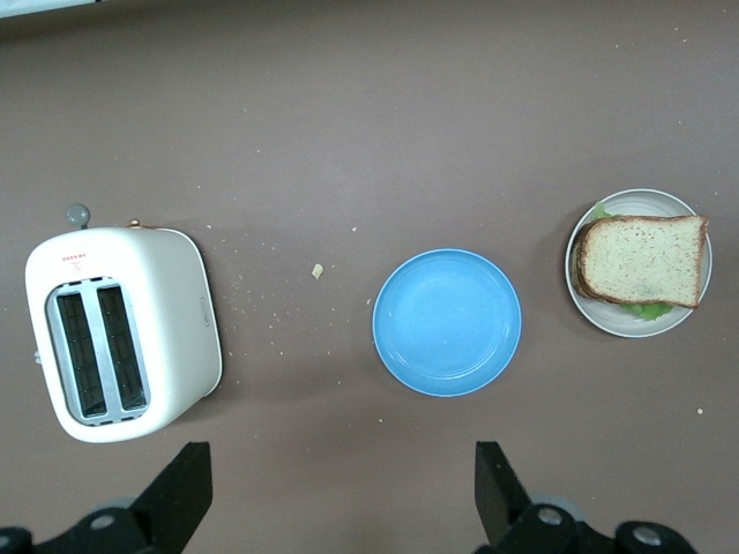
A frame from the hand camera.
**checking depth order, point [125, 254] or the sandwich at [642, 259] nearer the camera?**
Point [125, 254].

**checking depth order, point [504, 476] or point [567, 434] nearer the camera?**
Point [504, 476].

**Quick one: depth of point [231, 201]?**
About 60.4 cm.

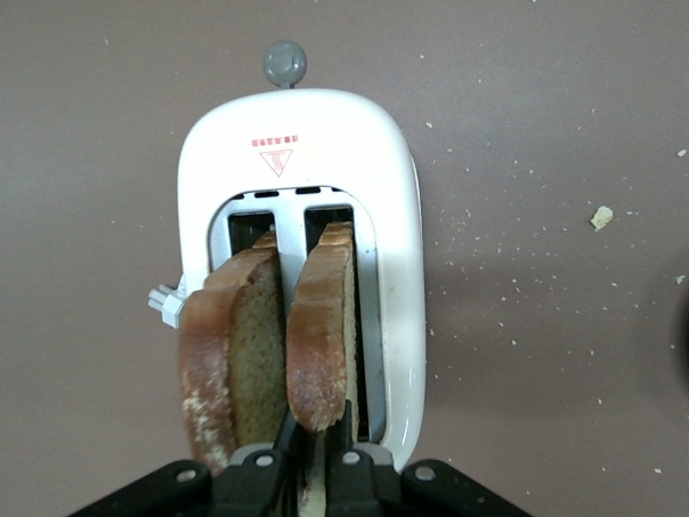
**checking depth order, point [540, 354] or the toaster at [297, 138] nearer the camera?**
The toaster at [297, 138].

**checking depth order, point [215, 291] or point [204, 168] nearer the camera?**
Point [215, 291].

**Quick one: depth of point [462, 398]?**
About 39.4 cm.

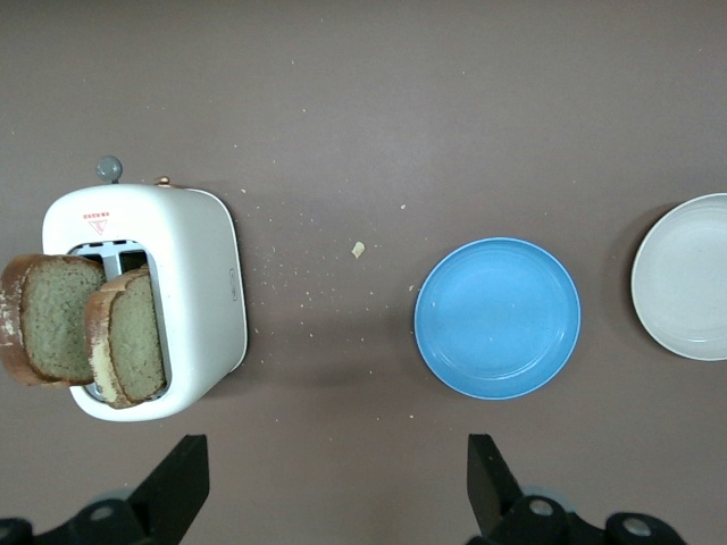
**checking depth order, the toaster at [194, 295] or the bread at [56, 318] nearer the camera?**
The bread.

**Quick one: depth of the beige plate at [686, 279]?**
About 51.9 cm.

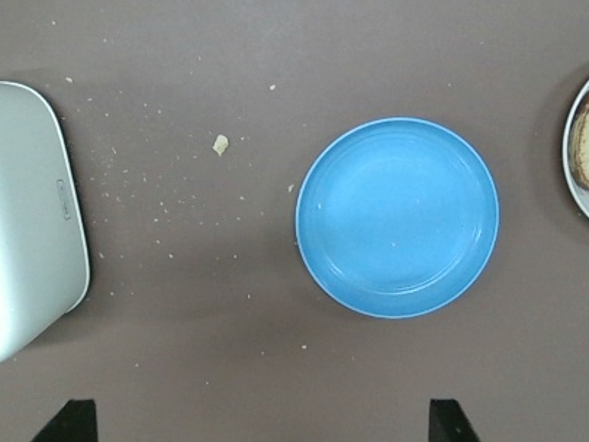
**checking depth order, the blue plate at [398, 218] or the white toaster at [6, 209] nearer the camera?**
The white toaster.

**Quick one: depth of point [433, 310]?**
About 56.7 cm.

